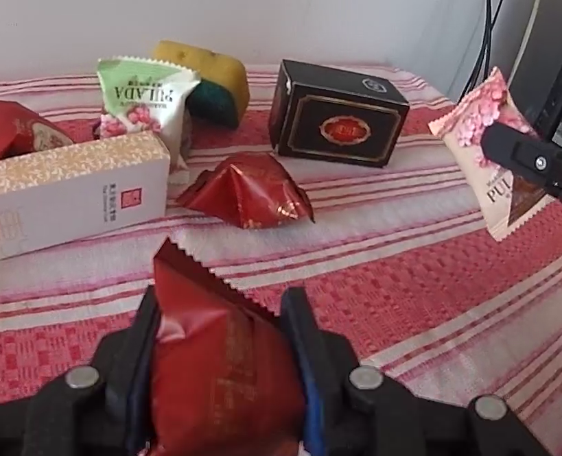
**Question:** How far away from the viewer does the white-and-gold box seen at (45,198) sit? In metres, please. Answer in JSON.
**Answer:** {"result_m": 0.164}

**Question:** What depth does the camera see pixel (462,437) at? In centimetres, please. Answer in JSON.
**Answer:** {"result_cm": 7.2}

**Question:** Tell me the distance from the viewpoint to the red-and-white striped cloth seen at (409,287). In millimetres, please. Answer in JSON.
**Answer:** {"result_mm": 225}

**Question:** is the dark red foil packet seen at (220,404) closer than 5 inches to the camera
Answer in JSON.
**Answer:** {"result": true}

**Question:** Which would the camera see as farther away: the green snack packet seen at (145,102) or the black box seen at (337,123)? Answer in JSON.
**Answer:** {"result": "black box"}

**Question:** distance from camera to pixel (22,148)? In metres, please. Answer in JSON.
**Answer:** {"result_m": 0.172}

